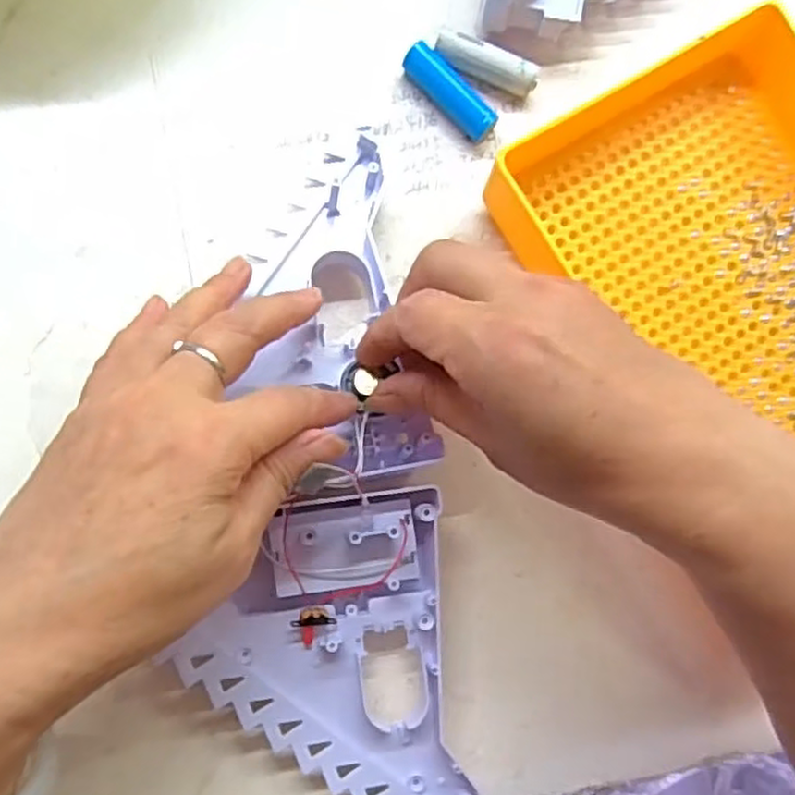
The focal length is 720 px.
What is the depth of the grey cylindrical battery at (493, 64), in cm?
32.7
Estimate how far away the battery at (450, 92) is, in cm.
32.6
